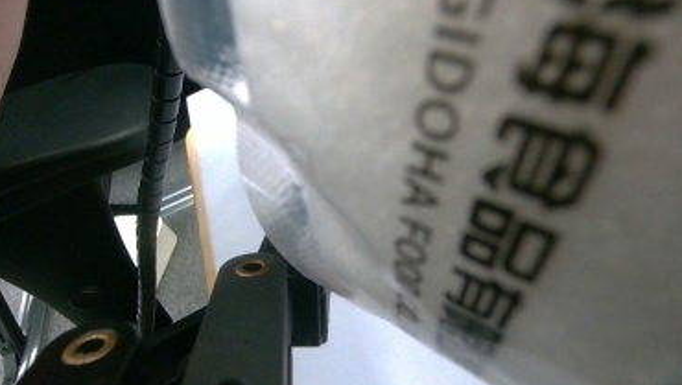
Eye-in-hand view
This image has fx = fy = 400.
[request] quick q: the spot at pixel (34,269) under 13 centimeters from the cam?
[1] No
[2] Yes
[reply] 1
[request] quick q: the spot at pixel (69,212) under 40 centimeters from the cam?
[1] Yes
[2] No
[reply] 1
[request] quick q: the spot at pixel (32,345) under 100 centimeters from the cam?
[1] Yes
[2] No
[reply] 2
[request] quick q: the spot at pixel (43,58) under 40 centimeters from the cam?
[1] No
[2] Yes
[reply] 2
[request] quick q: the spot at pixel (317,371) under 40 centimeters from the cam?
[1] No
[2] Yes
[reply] 2
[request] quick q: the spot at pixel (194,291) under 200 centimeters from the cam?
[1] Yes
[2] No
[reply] 1
